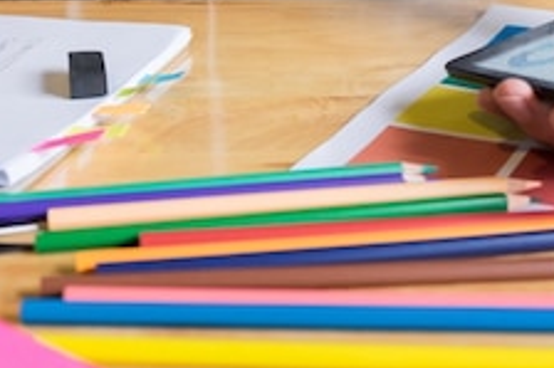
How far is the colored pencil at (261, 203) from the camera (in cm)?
45.6
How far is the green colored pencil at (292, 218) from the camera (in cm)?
45.3
